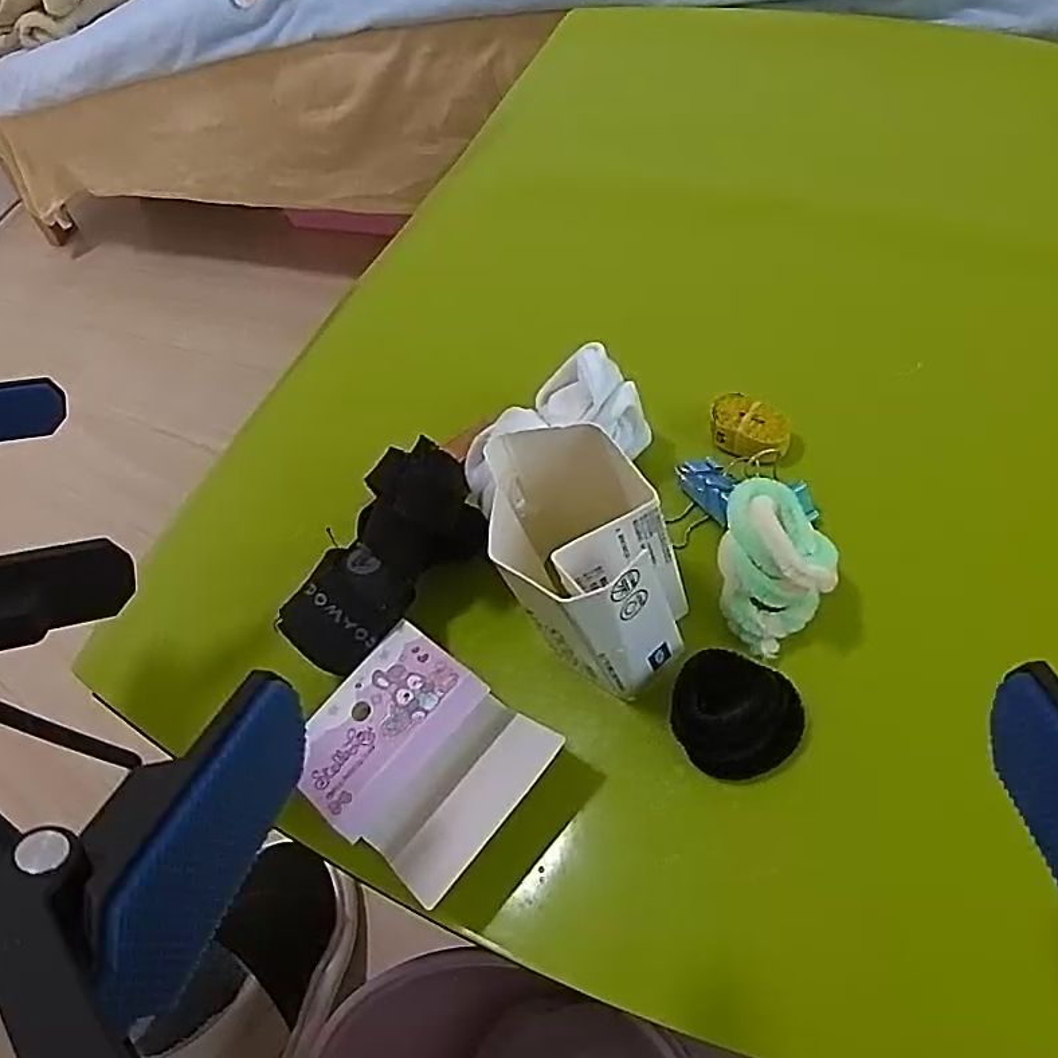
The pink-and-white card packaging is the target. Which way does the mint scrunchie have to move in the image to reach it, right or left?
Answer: left
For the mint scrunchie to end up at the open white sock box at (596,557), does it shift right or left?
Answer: left
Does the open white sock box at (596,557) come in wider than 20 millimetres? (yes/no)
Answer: Yes
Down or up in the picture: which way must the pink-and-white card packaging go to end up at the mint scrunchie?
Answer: up
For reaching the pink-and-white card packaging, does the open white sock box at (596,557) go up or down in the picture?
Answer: down
